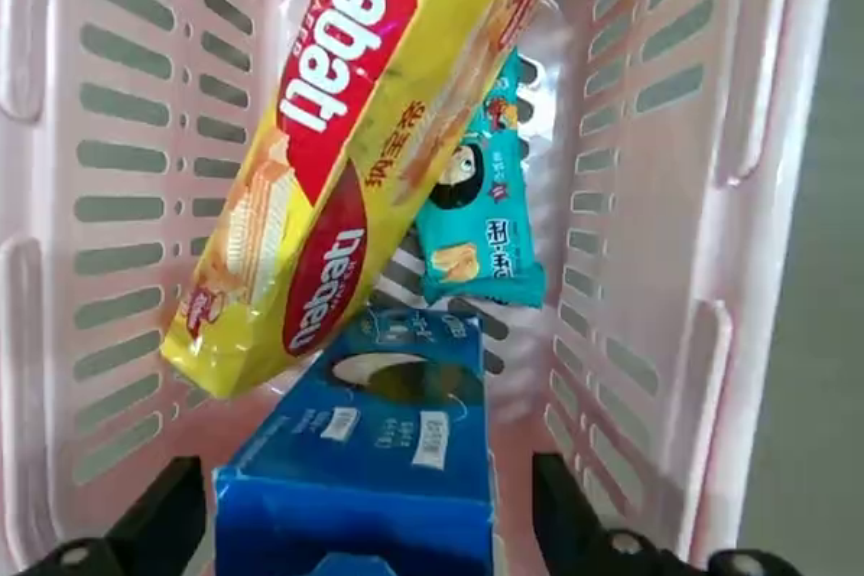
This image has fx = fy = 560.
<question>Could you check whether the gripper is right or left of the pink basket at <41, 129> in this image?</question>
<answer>right</answer>
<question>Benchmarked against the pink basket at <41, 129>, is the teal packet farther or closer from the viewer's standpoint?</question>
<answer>farther</answer>
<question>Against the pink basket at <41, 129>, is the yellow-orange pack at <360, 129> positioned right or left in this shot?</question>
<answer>right</answer>
